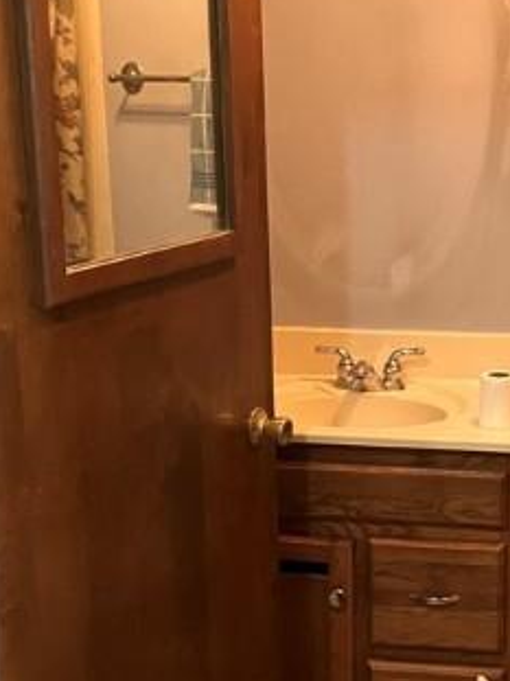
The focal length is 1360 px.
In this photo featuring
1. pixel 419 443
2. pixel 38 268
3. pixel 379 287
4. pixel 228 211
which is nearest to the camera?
pixel 38 268

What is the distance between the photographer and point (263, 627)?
88.8 inches

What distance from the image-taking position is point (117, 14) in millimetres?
1880

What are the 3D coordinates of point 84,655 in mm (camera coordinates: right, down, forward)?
(-223, 413, 1786)

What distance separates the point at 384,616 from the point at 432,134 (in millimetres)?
1043

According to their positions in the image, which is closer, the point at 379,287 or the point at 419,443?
the point at 419,443

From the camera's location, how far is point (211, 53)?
80.2 inches

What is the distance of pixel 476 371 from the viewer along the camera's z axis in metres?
3.00

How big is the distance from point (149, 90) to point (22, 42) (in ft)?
1.09

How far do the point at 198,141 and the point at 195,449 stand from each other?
453mm

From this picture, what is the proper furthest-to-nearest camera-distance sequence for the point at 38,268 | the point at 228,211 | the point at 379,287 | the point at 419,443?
the point at 379,287 > the point at 419,443 > the point at 228,211 > the point at 38,268

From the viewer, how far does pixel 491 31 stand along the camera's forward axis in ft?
9.42

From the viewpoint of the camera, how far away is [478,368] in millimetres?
3003

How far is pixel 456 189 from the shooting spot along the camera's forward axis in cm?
296

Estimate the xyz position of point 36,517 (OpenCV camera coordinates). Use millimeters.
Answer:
(-266, 217, 1683)

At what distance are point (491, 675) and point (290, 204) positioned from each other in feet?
3.72

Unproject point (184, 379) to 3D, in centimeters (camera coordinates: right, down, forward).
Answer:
(-10, 6, 198)

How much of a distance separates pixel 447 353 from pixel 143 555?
50.6 inches

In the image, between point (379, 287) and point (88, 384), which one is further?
point (379, 287)

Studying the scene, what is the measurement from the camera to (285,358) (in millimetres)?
3123

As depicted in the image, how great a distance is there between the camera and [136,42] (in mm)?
1913

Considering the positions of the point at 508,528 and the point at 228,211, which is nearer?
the point at 228,211

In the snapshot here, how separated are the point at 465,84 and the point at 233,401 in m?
1.12
